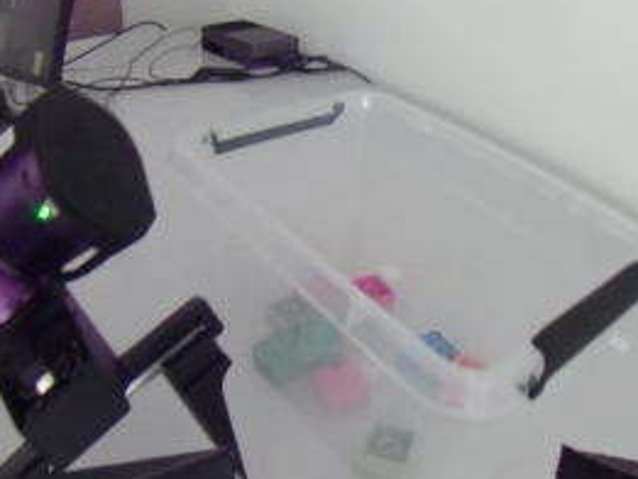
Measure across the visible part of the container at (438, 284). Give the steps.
Real size ≈ 23.8 cm
Edge pixels: (272, 387), (480, 138)
Apparent size = √((480 − 272)² + (387 − 138)²) = 324 px
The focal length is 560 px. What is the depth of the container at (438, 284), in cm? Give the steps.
Depth = focal length × real size ÷ apparent size = 560 × 23.8 ÷ 324 = 41.1 cm
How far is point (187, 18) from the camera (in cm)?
141.9
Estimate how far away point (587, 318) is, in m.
0.242
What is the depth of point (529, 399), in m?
0.224
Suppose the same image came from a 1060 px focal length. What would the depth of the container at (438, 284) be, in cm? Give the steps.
Depth = focal length × real size ÷ apparent size = 1060 × 23.8 ÷ 324 = 77.9 cm
